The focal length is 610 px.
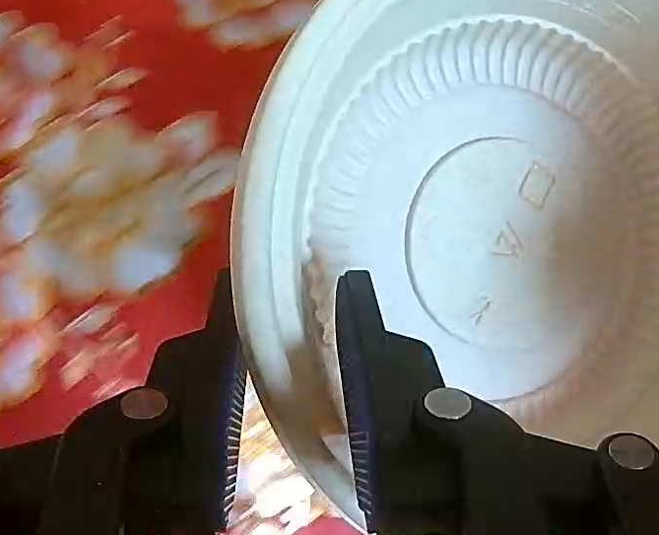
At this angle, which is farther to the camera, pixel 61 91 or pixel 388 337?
pixel 61 91

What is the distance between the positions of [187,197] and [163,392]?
102 mm

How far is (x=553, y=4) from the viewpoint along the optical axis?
5.22 inches

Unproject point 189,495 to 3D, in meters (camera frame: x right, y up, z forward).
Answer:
(-0.017, -0.030, 0.074)

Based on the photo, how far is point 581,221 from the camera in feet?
0.51

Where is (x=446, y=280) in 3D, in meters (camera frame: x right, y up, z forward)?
(0.028, -0.004, 0.146)

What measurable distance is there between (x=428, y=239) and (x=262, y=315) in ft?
0.18

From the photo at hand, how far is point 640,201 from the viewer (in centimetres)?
15.4

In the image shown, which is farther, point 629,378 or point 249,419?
point 249,419

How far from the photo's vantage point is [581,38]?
5.51 inches

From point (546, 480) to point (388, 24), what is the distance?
0.09 m

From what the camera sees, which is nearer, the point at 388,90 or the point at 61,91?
the point at 388,90

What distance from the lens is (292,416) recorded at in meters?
0.11

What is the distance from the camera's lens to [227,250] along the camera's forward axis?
179mm

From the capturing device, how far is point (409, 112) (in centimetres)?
13.3

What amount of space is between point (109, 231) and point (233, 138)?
0.05m

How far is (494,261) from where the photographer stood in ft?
0.49

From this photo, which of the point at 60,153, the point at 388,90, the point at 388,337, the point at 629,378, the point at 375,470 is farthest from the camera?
the point at 60,153

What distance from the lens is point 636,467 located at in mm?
71

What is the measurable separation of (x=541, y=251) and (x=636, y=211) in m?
0.03

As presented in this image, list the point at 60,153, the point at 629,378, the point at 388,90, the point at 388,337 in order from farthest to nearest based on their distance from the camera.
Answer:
the point at 60,153 > the point at 629,378 > the point at 388,90 > the point at 388,337

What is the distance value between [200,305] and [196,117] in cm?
5.7

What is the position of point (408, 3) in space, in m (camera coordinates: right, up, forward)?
(0.017, 0.053, 0.114)
